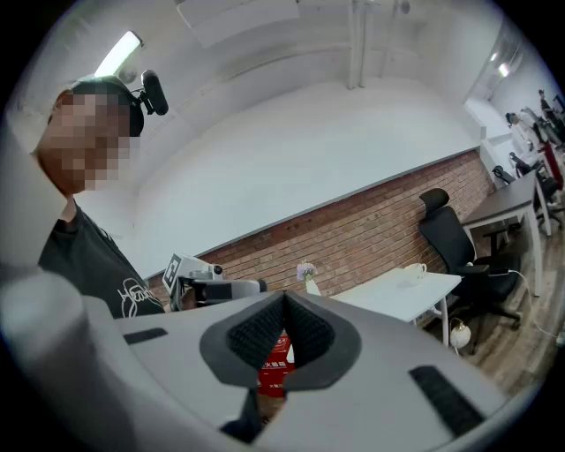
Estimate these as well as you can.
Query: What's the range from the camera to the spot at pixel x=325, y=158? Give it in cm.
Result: 103.9 centimeters
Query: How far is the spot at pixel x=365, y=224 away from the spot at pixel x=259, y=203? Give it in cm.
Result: 88.5 centimeters
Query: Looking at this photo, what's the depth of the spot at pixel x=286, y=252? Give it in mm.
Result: 1087 millimeters
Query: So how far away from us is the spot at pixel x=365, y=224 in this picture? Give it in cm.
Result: 99.0 centimeters
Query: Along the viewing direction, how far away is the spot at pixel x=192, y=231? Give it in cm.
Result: 118.7 centimeters
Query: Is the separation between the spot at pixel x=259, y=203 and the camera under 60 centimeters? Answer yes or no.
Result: no
